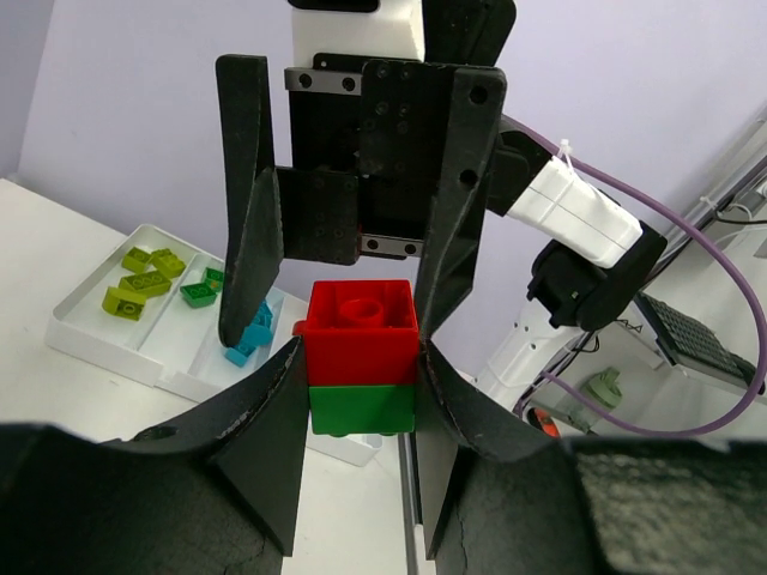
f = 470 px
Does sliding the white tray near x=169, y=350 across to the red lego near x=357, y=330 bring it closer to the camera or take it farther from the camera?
Closer.
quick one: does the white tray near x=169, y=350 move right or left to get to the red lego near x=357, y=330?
Right.
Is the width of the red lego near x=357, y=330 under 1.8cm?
No.
